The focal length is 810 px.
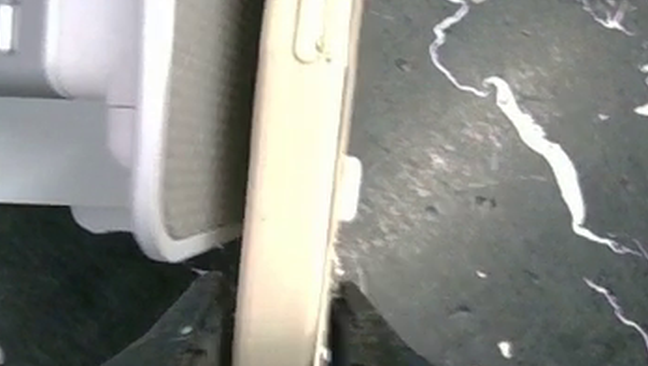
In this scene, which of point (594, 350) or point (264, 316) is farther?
point (594, 350)

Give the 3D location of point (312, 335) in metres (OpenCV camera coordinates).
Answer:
(-0.002, 0.021, 0.114)

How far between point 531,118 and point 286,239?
12.9cm

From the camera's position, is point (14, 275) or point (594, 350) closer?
point (14, 275)

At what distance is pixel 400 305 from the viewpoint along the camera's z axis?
21.5 centimetres

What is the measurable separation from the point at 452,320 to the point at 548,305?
2.9 cm

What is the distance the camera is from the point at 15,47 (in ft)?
0.41

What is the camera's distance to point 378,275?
212 mm

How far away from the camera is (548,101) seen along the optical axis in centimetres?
22.3

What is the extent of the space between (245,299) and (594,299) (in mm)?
148

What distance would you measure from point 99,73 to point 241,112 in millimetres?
22

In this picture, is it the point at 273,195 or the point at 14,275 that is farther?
the point at 14,275

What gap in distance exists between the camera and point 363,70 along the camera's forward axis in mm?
207

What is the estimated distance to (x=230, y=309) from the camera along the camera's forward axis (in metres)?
0.13

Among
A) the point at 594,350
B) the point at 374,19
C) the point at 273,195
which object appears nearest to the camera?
the point at 273,195

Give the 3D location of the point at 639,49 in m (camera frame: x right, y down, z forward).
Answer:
(0.088, -0.037, 0.230)

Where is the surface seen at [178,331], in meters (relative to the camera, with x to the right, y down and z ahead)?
(-0.020, 0.020, 0.110)

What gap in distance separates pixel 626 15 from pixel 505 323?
0.09 m

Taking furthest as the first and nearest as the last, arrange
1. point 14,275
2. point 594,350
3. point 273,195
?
point 594,350, point 14,275, point 273,195

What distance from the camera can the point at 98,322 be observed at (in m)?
0.19

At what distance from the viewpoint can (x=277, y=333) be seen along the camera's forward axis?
0.371 feet

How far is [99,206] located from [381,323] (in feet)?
0.32

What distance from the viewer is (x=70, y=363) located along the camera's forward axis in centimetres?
19.1
